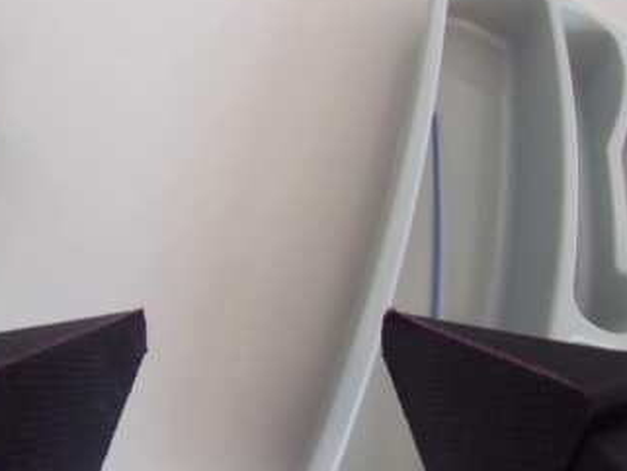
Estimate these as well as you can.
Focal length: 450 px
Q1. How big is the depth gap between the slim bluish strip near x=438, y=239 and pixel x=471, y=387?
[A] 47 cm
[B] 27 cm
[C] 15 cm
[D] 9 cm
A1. C

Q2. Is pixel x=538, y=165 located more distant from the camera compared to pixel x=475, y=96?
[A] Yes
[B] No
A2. B

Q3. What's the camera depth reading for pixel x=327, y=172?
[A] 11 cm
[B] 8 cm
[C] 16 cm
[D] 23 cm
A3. D

